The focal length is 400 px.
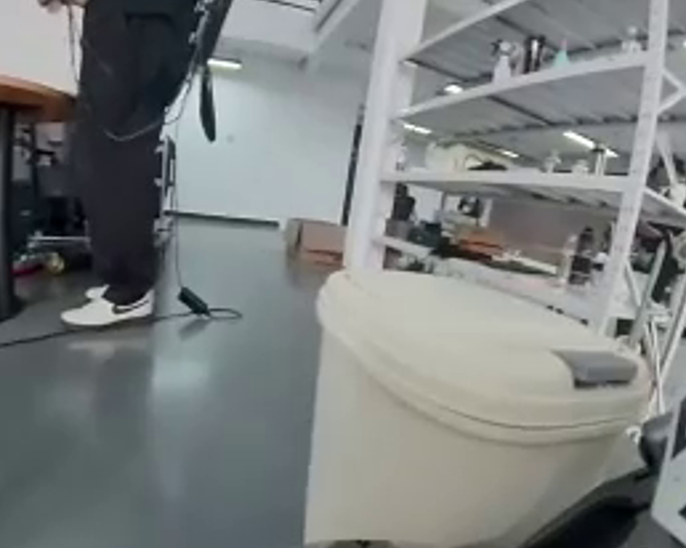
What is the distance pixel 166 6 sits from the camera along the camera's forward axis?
1.011 metres

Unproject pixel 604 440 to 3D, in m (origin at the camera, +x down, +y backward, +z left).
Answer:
(0.101, -0.212, -0.168)

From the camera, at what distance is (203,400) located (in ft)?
2.903

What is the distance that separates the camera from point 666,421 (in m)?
0.155

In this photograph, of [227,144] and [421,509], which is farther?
[227,144]

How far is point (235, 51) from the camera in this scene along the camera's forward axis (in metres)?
5.364

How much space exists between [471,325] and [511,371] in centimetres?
5.2

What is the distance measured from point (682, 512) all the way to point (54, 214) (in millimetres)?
2939

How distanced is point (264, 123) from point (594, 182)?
5315mm

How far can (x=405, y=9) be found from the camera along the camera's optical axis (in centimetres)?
271.6

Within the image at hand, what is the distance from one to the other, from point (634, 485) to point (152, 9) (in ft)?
4.512

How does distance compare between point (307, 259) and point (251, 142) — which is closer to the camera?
point (307, 259)

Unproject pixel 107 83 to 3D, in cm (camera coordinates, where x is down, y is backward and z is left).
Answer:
(-55.2, -101.7, 65.4)

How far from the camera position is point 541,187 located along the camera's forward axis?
1.556 meters

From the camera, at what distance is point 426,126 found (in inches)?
110.22

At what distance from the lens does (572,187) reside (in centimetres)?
132.2

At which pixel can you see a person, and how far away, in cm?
[134,59], 102.0 cm

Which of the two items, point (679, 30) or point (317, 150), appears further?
point (317, 150)
